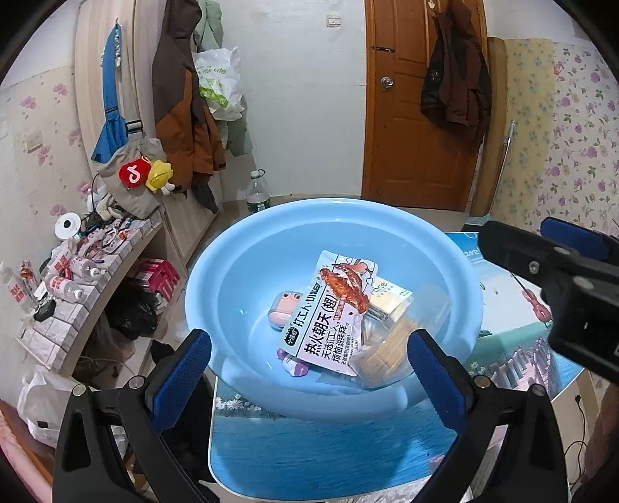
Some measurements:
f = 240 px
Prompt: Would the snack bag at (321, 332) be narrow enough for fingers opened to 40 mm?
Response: No.

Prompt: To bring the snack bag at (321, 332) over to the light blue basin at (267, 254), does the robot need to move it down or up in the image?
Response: Up.

